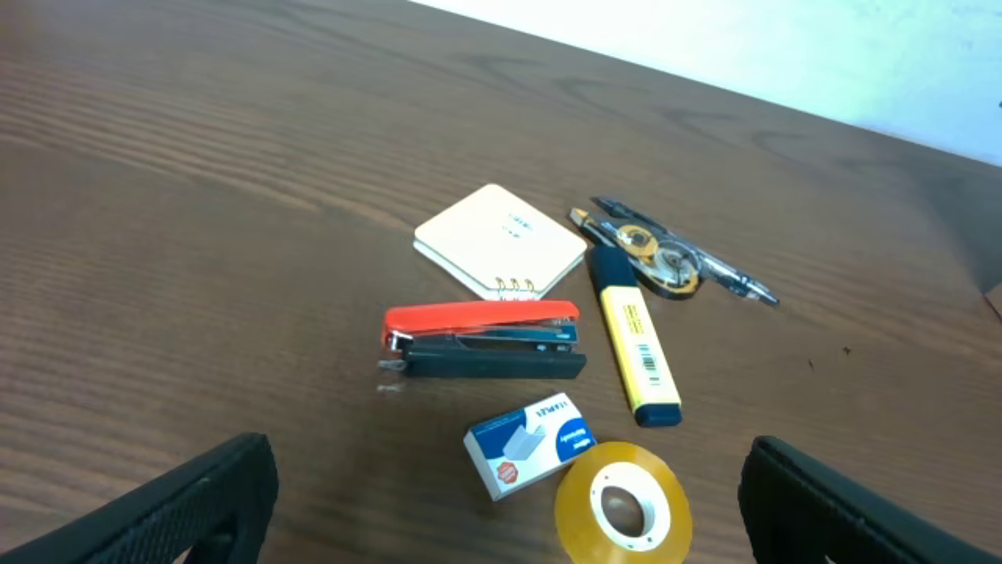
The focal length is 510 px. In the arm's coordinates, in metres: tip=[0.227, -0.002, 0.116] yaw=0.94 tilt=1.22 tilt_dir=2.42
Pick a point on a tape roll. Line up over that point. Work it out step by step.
Tape roll: at (617, 464)
Spot straight below the gripper: below the image
Offset right in the image ≈ 0.078 m
Offset up in the image ≈ 0.053 m
Image right, in the arm's axes = (cos(yaw), sin(yaw)) = (cos(0.94), sin(0.94)) = (0.590, 0.808)
Image up, in the arm's axes = (-sin(yaw), cos(yaw)) = (-0.808, 0.590)
Move = offset right · image right + offset up · image up = 0.078 · (0.590, 0.808) + 0.053 · (-0.808, 0.590) = (0.003, 0.094) m
New position = tip + move = (0.227, -0.002) + (0.003, 0.094) = (0.230, 0.092) m
Length of the move = √(0.003² + 0.094²) = 0.094 m
Lined up before moving (within 0.02 m)? 0.094 ≥ 0.02, so no
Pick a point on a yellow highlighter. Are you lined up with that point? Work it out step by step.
Yellow highlighter: at (655, 401)
Spot straight below the gripper: below the image
Offset right in the image ≈ 0.105 m
Offset up in the image ≈ 0.089 m
Image right, in the arm's axes = (cos(yaw), sin(yaw)) = (cos(0.94), sin(0.94)) = (0.590, 0.808)
Image up, in the arm's axes = (-sin(yaw), cos(yaw)) = (-0.808, 0.590)
Move = offset right · image right + offset up · image up = 0.105 · (0.590, 0.808) + 0.089 · (-0.808, 0.590) = (-0.010, 0.137) m
New position = tip + move = (0.227, -0.002) + (-0.010, 0.137) = (0.217, 0.135) m
Length of the move = √((-0.010)² + 0.137²) = 0.137 m
Lined up (within 0.02 m)? 0.137 ≥ 0.02, so no
